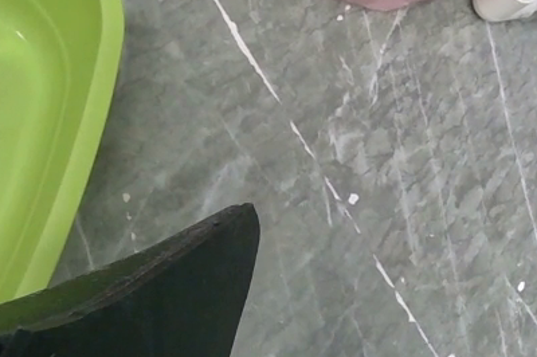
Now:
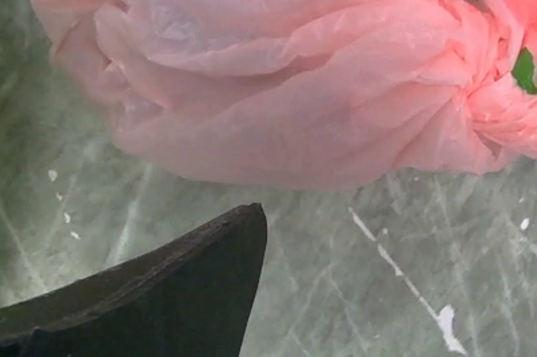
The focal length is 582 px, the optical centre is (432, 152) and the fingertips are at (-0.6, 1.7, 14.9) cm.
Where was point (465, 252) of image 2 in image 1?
[469, 307]
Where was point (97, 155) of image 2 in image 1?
[166, 183]
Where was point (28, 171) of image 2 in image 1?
[107, 191]
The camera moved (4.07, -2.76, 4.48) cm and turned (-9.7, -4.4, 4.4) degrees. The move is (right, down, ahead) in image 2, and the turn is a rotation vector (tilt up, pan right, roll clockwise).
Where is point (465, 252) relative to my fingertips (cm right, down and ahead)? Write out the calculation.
Same point in image 1: (469, 307)
Lens distortion: small
With the camera's turn undone = (469, 307) rotated by (9.7, 4.4, -4.4) degrees = (520, 201)
Disparity in x = 520 - 465 = 55 px
Pixels from centre = 520 - 432 = 88 px
Depth = (focal length * move right - pixels from centre * move ahead) / disparity = (582 * 4.07 - 88 * 4.48) / 55 = (2368.74 - 394.24) / 55 = 1974.5 / 55 = 35.9 cm
Right of the camera = (x - centre x) * depth / focal length = (465 - 432) * 35.9 / 582 = 2.0 cm
Down from the camera = (y - centre y) * depth / focal length = (252 - 152) * 35.9 / 582 = 6.2 cm
From the fingertips = (right, down, depth) - fingertips = (2.0, 6.2, 35.9) - (-0.6, 1.7, 14.9) = (2.6, 4.5, 21.0) cm
Is that point where the fingertips would close? no
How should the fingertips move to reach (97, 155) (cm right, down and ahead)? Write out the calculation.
Same point in image 1: (166, 183)
Lens distortion: small
With the camera's turn undone = (166, 183) rotated by (9.7, 4.4, -4.4) degrees = (217, 103)
Disparity in x = 217 - 97 = 120 px
Pixels from centre = 217 - 432 = -215 px
Depth = (focal length * move right - pixels from centre * move ahead) / disparity = (582 * 4.07 - (-215) * 4.48) / 120 = (2368.74 - (-963.2)) / 120 = 3331.94 / 120 = 27.8 cm
Right of the camera ≈ -16.2 cm
Down from the camera ≈ 0.1 cm
From the fingertips = (right, down, depth) - fingertips = (-16.2, 0.1, 27.8) - (-0.6, 1.7, 14.9) = (-15.6, -1.6, 12.9) cm
Is that point where the fingertips would close? no
